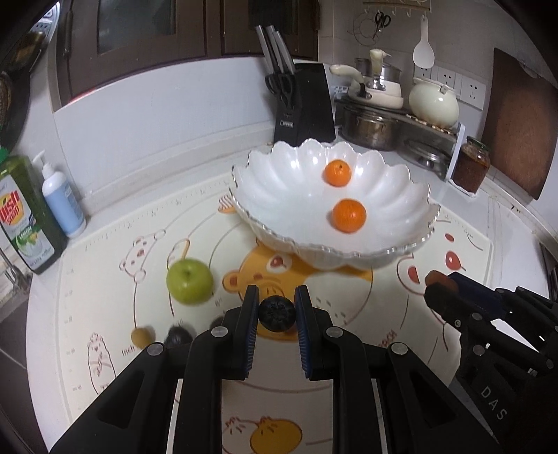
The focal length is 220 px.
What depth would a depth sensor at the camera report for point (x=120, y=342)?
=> approximately 16.6 centimeters
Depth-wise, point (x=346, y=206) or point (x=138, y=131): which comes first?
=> point (x=346, y=206)
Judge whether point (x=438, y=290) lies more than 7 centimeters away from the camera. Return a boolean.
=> true
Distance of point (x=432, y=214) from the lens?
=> approximately 21.6 centimeters
